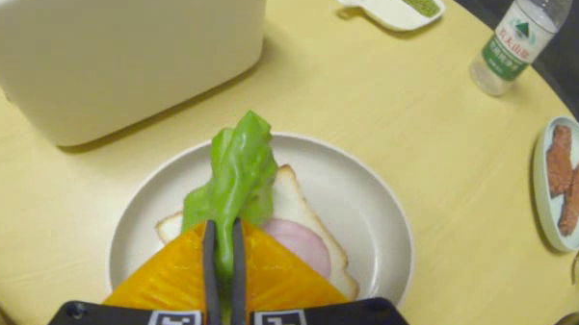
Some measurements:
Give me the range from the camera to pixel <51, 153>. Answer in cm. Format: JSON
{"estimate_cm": 22.1}
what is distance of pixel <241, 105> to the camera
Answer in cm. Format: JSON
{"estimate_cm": 27.7}
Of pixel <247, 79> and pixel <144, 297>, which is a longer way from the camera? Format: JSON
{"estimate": "pixel <247, 79>"}
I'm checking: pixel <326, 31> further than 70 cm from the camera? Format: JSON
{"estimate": false}
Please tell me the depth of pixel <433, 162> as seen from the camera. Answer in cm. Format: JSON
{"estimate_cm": 28.4}
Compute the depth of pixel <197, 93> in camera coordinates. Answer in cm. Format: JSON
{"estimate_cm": 25.4}
